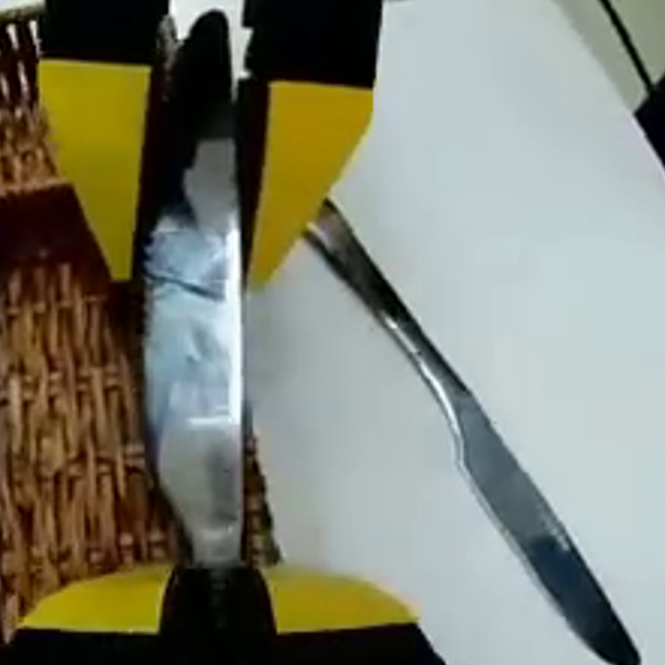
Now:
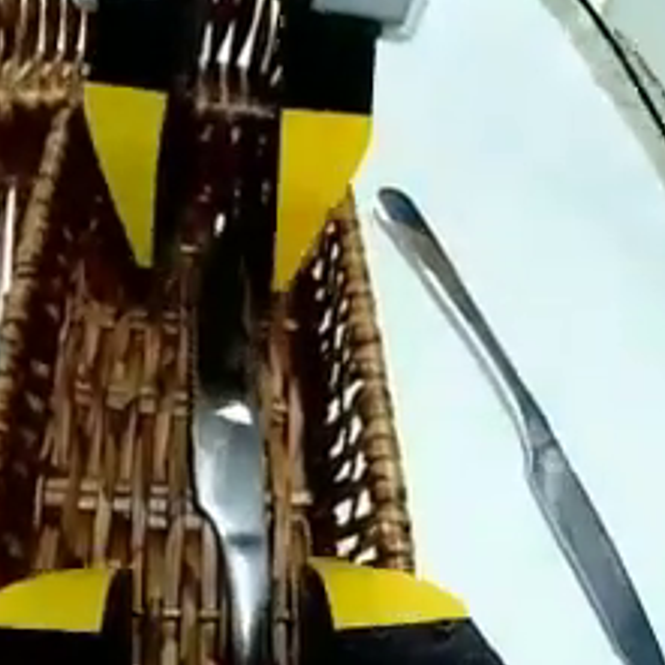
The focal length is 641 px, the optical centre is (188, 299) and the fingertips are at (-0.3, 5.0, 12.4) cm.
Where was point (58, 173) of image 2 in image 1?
out of view
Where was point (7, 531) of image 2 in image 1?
out of view
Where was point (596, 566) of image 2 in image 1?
[535, 539]
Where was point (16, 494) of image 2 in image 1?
out of view
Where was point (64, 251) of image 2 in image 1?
out of view
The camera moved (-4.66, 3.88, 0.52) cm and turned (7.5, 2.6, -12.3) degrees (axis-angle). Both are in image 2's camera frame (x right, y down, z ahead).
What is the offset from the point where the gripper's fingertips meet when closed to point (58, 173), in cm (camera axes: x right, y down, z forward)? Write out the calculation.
Same point in image 1: out of view, so can't triangulate
Depth ≈ 17.5 cm
Right of the camera ≈ -3.7 cm
Down from the camera ≈ -3.5 cm
From the fingertips = (right, down, depth) − fingertips = (-3.7, -3.5, 17.5) − (-0.3, 5.0, 12.4) = (-3.4, -8.5, 5.1) cm
Between the fingers? no
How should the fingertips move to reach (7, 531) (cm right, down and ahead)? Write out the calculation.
Same point in image 1: out of view, so can't triangulate
Depth ≈ 13.3 cm
Right of the camera ≈ -4.1 cm
Down from the camera ≈ 5.2 cm
From the fingertips = (right, down, depth) − fingertips = (-4.1, 5.2, 13.3) − (-0.3, 5.0, 12.4) = (-3.8, 0.2, 0.9) cm
Between the fingers? maybe
